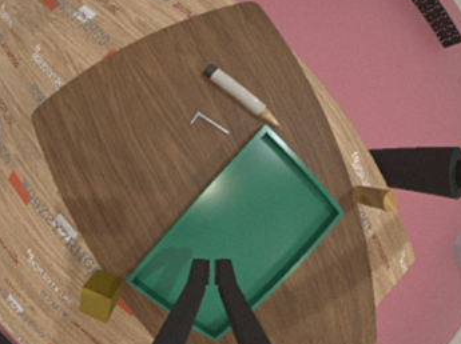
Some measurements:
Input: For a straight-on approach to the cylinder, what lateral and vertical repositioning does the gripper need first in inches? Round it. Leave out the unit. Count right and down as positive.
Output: (6, -1)
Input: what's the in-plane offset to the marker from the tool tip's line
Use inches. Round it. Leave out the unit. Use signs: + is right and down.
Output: (1, -4)
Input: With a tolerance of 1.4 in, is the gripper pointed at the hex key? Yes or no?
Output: No.
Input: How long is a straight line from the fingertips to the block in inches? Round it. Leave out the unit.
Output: 4
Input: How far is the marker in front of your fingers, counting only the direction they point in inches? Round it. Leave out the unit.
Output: 3
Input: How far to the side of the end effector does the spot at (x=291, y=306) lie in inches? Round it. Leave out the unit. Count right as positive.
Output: 4
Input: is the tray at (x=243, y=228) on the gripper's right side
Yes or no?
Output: Yes.
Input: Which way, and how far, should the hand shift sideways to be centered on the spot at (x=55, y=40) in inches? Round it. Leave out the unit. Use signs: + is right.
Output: -7
